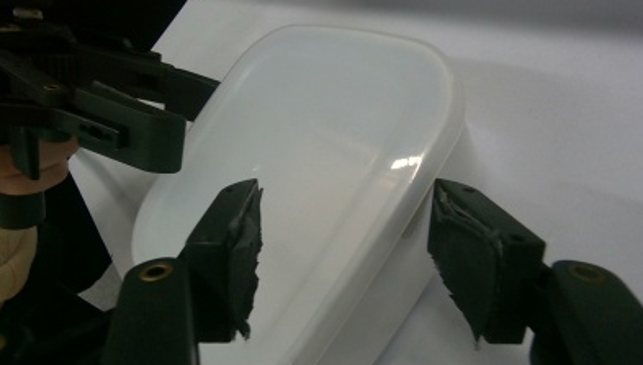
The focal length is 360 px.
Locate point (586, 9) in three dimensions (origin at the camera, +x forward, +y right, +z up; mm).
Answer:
(155, 114, 75)

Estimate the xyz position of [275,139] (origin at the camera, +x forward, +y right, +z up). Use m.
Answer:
(0.129, -0.017, 0.015)

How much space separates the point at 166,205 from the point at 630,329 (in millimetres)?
148

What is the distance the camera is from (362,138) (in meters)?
0.108

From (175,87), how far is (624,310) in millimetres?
186

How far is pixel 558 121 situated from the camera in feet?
0.469

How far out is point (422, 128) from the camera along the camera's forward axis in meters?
0.098

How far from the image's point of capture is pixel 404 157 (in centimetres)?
9.7

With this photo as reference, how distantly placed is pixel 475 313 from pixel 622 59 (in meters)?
0.130

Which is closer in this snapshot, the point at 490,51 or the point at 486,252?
the point at 486,252

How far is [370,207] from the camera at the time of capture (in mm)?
97

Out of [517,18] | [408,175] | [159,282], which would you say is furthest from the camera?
[517,18]

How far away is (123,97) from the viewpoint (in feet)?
0.416

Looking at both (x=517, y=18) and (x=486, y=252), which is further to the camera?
(x=517, y=18)

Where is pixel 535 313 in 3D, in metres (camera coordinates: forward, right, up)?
(0.068, 0.041, -0.025)

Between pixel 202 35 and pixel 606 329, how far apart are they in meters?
0.372

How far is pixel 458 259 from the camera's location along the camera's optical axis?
8.2cm

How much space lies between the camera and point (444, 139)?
96 millimetres

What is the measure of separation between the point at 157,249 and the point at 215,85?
0.273ft

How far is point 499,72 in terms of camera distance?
0.541 ft

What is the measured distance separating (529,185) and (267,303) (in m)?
0.109

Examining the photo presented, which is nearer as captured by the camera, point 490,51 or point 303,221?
point 303,221

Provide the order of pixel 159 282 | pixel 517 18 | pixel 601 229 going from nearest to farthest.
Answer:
pixel 159 282, pixel 601 229, pixel 517 18
